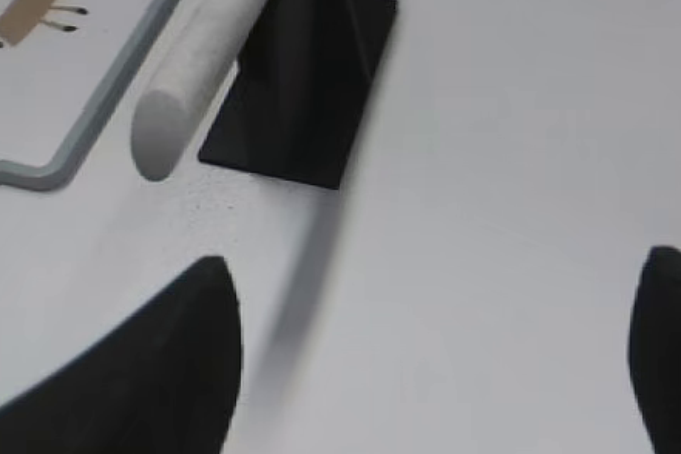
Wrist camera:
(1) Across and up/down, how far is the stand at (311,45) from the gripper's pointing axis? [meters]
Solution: Move the gripper 0.063m left and 0.039m down.
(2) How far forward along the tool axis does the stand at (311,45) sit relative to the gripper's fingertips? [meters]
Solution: 0.287m from the fingertips.
